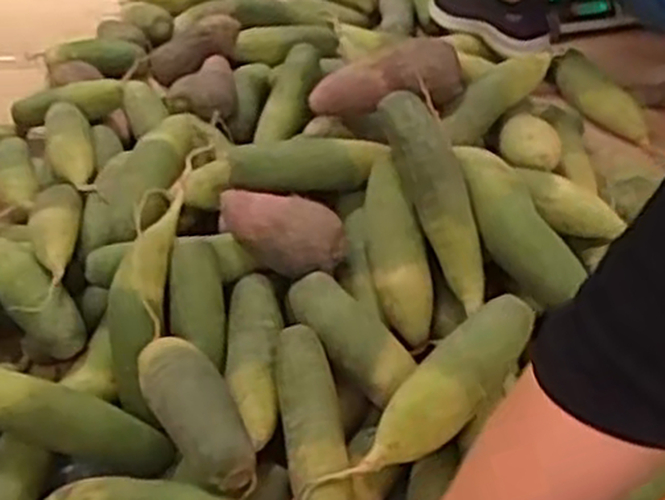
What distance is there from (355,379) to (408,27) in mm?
988

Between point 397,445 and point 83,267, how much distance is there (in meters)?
0.409

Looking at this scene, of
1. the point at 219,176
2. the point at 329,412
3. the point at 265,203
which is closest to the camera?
the point at 329,412

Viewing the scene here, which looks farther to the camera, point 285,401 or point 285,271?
point 285,271

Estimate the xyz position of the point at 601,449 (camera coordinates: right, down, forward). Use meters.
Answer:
(0.122, 0.091, 0.399)

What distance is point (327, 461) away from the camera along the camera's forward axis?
0.729 metres

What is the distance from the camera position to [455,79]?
1.011 meters

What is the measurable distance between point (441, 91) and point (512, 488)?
642 mm

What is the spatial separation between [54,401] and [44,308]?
0.343 feet

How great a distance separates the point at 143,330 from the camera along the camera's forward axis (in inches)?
33.40

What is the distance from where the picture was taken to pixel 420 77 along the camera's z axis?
3.192 feet

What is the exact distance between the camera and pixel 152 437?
32.64 inches

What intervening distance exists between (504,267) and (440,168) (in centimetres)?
11.8

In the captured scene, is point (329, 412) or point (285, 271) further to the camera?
point (285, 271)

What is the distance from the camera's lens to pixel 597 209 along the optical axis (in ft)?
2.912

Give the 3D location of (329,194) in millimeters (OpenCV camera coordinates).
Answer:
(-4, -58, 972)

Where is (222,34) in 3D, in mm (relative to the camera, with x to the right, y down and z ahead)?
(-171, -329, 1403)

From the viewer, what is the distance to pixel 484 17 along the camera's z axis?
4.775ft

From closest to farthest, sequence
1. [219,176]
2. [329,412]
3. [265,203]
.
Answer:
[329,412], [265,203], [219,176]

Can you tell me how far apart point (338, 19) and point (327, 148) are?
2.118 ft

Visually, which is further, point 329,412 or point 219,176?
point 219,176

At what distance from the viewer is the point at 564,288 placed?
88.4 cm

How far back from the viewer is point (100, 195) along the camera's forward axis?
101.5cm
